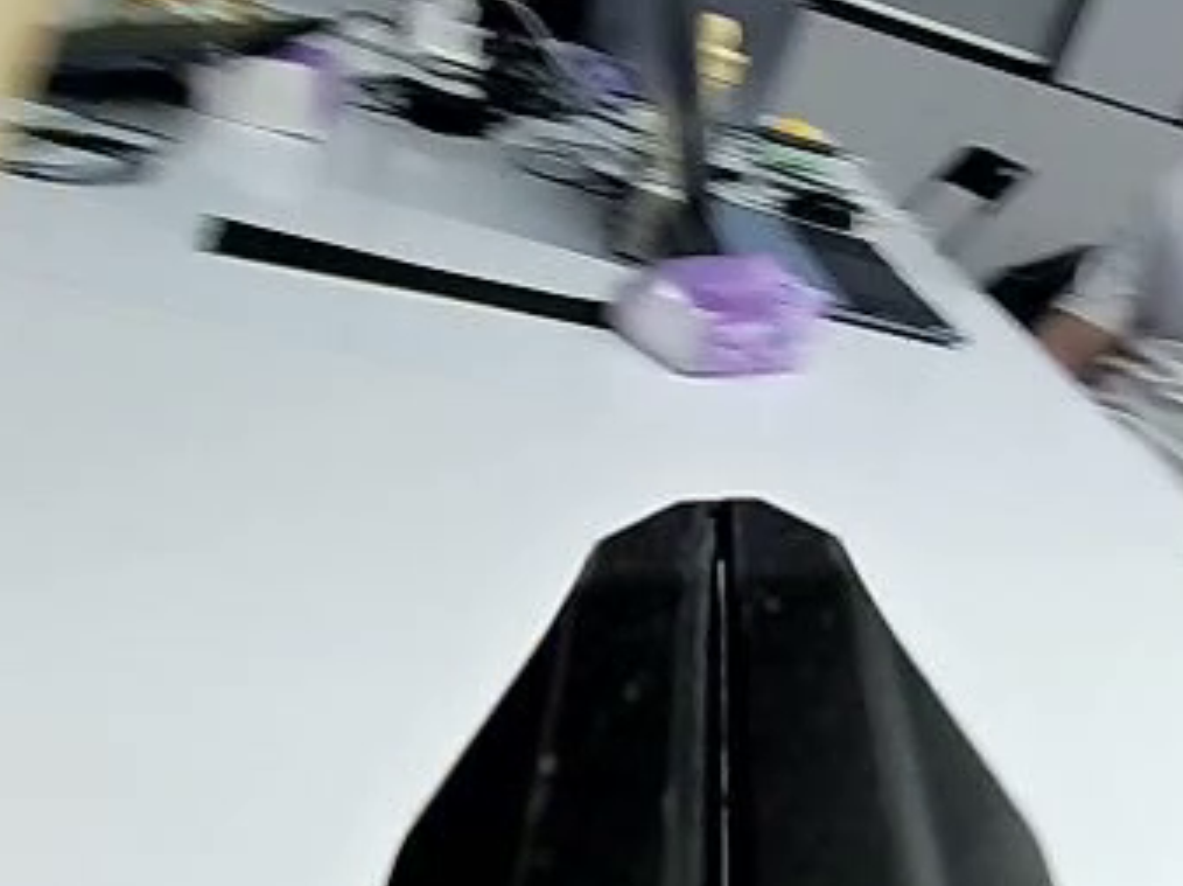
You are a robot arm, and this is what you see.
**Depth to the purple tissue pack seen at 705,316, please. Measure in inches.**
Around 26.9 inches.

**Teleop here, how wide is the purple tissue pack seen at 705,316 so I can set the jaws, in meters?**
Around 0.082 meters.

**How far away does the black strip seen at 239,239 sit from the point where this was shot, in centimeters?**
Around 67.6 centimeters.

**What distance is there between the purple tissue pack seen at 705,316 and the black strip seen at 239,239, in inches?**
Around 11.7 inches.

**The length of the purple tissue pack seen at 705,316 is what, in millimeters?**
Around 143 millimeters.

